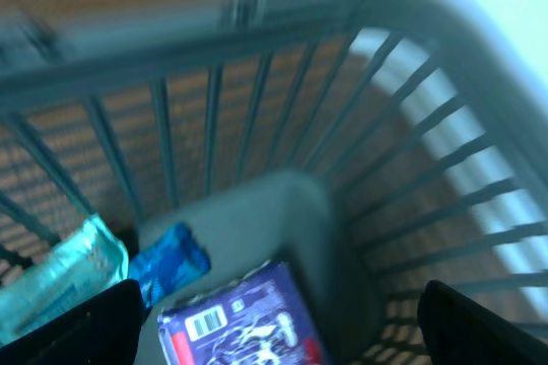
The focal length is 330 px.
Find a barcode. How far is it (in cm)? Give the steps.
Location: (208, 320)
Edges: (186, 331), (224, 314)
Size in pixels = sqrt((224 - 186)^2 + (331 - 314)^2) = 42 px
True size ≈ 3.4 cm
Distance from the camera = focal length * true size / size in pixels = 330 * 3.4 / 42 = 26.7 cm
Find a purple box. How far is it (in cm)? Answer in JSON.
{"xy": [247, 325], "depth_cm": 29.3}
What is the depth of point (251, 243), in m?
0.38
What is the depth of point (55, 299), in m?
0.27
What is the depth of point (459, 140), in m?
0.25
